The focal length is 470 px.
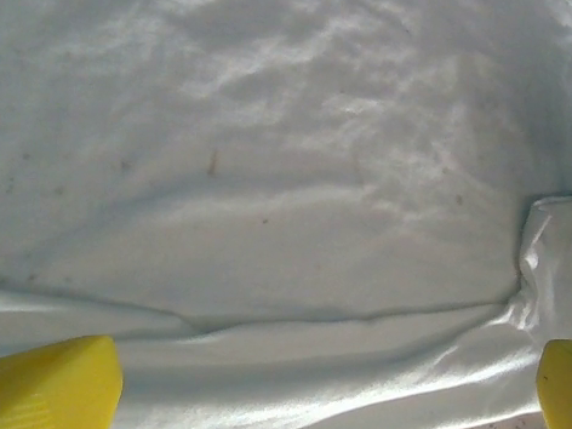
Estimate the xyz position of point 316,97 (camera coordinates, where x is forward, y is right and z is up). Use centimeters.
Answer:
(26.9, 1.8, 6.8)

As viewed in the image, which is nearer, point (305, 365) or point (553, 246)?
point (305, 365)

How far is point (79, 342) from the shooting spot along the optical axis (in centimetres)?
9.0

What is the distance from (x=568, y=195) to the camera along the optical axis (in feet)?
1.226

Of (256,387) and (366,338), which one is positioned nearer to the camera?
(256,387)

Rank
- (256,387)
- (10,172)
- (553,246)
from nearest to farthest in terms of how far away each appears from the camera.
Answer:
(10,172) → (256,387) → (553,246)

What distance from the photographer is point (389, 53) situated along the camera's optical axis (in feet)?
0.961

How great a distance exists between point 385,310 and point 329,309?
41mm

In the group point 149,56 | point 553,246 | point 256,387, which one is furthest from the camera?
point 553,246

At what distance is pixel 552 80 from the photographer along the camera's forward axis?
368 millimetres

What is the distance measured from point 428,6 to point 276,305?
0.730 ft

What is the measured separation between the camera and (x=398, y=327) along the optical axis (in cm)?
29.3

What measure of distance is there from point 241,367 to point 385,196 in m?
0.130

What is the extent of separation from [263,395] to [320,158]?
0.432 ft

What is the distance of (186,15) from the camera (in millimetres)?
236

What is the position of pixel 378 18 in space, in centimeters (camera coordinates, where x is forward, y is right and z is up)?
(28.9, 5.9, 12.4)

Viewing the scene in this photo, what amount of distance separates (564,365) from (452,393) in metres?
0.255

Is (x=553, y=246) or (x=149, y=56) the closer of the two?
(x=149, y=56)

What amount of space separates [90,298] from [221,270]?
6.1 centimetres

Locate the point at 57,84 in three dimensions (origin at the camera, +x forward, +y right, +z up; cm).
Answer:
(21.1, -10.0, 5.7)

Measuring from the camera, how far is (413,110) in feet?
0.987

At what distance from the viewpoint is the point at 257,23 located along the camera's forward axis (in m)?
0.253

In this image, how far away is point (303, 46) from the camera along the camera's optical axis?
0.870 ft
